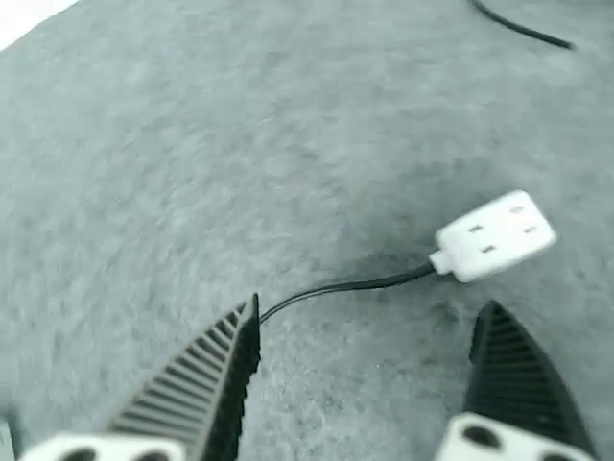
Measured from the camera, the outlet socket is 21.5 centimeters away.
The outlet socket measures 3.3 centimeters across.
